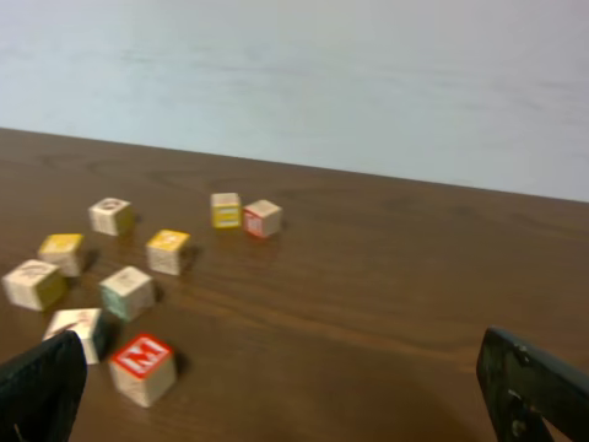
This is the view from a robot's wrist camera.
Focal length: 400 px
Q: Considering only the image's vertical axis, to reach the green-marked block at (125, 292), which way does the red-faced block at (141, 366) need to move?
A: up
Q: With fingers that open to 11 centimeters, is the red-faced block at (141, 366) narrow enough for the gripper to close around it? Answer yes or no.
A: yes
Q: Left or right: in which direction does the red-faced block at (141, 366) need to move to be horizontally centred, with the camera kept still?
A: right
